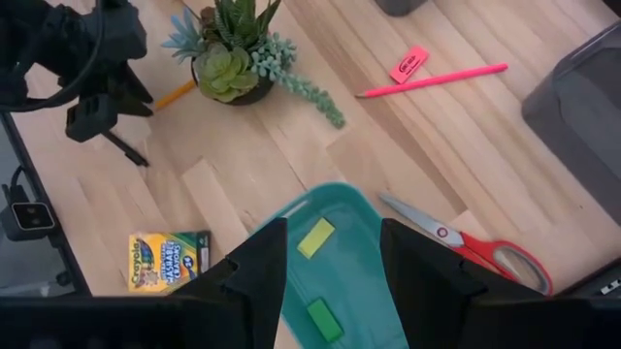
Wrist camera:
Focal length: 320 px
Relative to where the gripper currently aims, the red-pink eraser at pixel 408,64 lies 11 centimeters to the right and 5 centimeters up.
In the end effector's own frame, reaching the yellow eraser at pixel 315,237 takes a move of 0 centimeters to the left, 14 centimeters down and 23 centimeters forward.
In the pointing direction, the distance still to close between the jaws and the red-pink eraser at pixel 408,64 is 30 centimeters.
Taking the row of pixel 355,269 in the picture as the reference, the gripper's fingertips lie above it.
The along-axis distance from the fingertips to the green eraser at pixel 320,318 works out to 18 centimeters.
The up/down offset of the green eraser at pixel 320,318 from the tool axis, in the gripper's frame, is 22 centimeters down.
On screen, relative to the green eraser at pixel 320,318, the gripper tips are higher.
